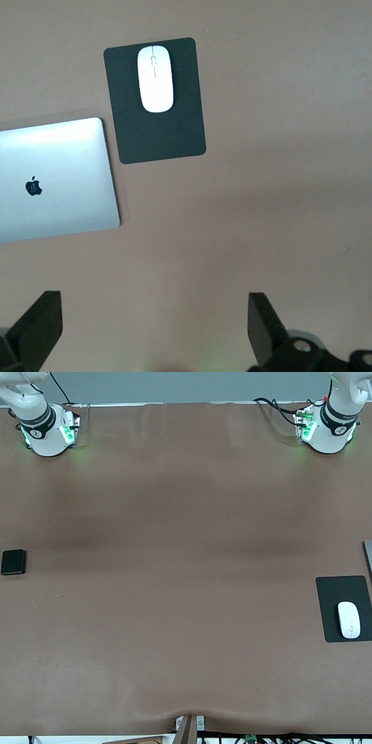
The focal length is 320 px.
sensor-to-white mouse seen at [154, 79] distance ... 55.2 centimetres
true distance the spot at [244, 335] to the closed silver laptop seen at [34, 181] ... 53.8 centimetres
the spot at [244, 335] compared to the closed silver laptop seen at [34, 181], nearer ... the closed silver laptop seen at [34, 181]
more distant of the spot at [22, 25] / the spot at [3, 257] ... the spot at [3, 257]
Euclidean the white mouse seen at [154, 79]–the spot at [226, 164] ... 20.3 centimetres
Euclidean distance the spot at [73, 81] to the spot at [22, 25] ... 12.6 centimetres
